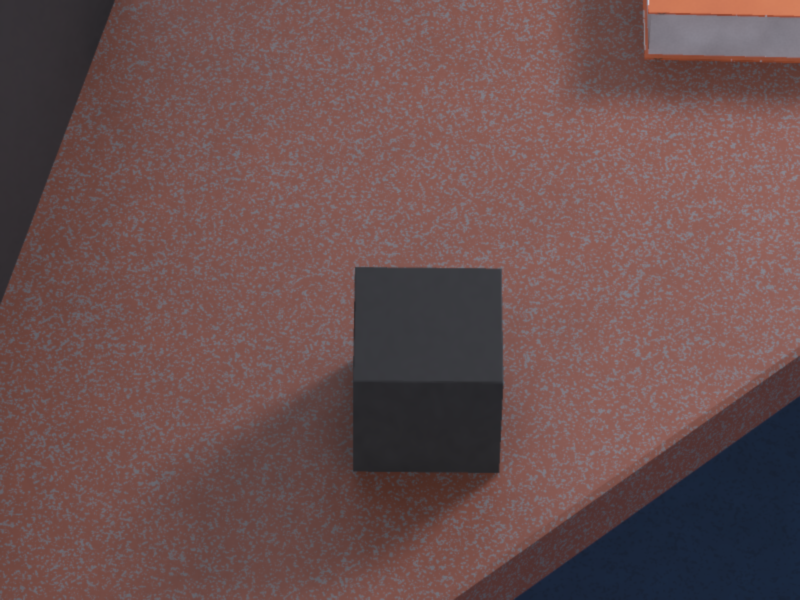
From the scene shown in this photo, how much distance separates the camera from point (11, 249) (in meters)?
1.363

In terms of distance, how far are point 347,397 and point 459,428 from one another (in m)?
0.057

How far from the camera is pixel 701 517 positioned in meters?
2.406

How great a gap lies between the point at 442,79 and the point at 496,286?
0.509 ft

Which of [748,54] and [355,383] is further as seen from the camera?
[748,54]

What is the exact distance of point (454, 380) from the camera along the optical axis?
1275mm

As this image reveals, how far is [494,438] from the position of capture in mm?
1299

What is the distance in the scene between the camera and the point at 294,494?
4.291ft

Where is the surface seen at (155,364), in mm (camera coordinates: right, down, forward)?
(-87, 23, 1344)

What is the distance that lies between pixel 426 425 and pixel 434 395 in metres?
0.017

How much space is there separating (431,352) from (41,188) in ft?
0.624

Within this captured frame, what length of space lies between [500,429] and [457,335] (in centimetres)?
3.6

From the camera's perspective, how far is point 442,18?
1.455m

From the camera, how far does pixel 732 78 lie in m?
1.436

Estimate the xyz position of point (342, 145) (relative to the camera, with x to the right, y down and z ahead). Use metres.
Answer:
(-0.022, -0.058, 1.412)

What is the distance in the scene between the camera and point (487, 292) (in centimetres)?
130.0

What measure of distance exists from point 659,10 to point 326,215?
151mm

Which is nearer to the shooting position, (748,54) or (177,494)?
(177,494)

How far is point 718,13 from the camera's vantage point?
142.2 cm

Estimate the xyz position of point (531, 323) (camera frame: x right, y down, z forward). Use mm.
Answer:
(47, 8, 1358)

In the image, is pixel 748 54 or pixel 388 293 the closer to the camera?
pixel 388 293
